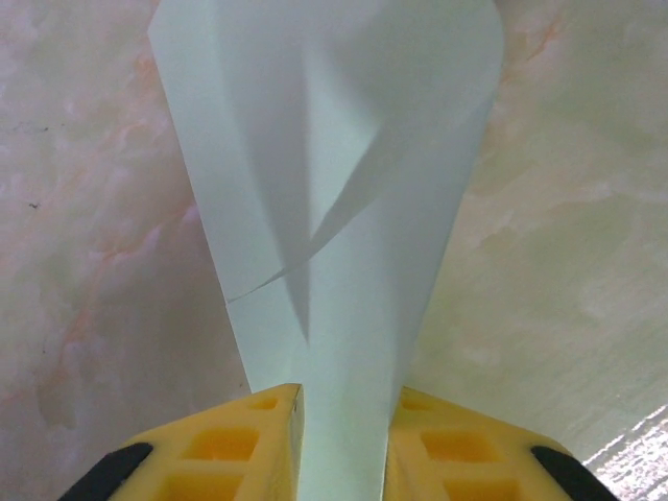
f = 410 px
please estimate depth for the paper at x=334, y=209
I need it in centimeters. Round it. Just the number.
12

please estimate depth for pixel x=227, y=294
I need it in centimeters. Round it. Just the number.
12

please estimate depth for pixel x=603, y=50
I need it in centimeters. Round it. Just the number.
10

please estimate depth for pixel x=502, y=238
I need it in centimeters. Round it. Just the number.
11

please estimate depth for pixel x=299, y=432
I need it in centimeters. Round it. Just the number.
9

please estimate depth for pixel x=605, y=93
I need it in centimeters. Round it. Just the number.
10

